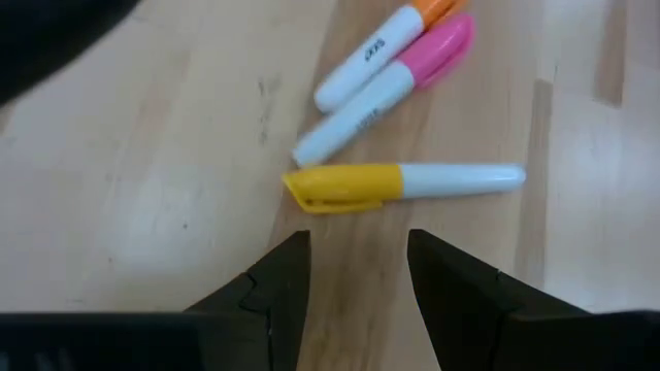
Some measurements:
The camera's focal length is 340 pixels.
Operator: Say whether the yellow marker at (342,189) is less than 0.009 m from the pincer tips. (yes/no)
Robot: no
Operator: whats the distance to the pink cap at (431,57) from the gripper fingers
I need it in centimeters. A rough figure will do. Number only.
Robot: 7
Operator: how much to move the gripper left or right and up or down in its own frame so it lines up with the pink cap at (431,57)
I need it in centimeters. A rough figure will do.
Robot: 3 to the right and 6 up
